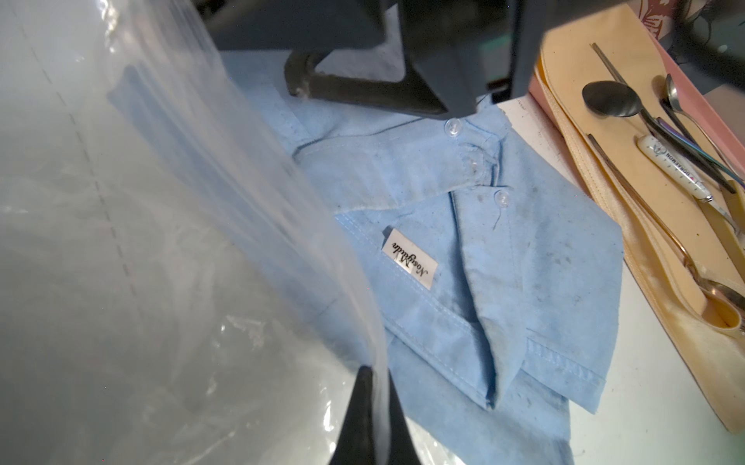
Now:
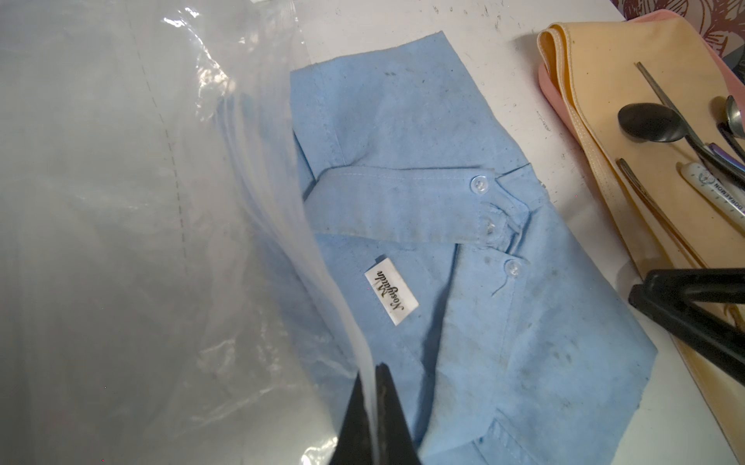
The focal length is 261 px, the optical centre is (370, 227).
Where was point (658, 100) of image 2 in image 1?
[612, 78]
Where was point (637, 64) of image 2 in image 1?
[592, 45]
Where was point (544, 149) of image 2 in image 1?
[523, 127]
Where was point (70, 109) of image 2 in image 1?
out of view
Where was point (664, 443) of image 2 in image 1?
[652, 396]
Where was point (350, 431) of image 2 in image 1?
on the gripper
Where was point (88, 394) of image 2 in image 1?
out of view
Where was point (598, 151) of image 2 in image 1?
[571, 127]
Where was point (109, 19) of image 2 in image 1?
out of view
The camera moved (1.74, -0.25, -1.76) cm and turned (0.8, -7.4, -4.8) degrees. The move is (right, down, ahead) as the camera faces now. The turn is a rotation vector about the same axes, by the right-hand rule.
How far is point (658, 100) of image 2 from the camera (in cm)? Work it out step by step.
In image 1: (612, 78)
Lens distortion: small, but non-square pixels can throw off triangulation
Depth ≈ 27.8 cm
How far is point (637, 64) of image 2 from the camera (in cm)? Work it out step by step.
In image 1: (592, 45)
Lens distortion: small, but non-square pixels can throw off triangulation
Depth ≈ 28.6 cm
